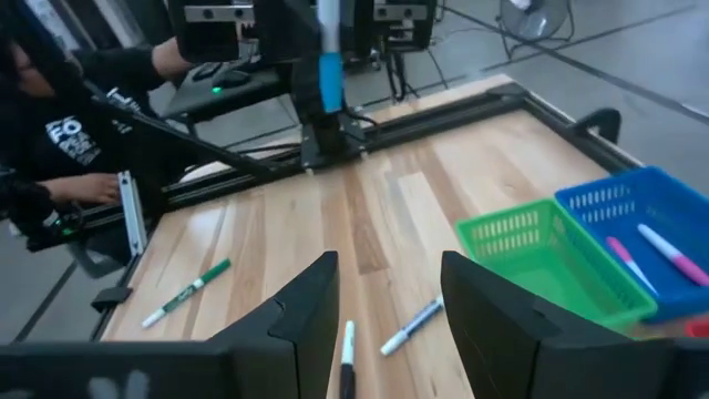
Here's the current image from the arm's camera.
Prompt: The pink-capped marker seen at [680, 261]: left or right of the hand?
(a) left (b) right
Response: b

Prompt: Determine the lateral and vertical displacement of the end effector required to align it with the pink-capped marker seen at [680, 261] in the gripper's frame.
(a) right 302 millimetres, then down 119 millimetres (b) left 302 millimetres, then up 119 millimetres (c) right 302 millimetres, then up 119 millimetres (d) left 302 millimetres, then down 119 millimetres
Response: a

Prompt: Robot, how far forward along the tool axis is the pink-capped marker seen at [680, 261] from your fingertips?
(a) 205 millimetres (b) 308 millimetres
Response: a

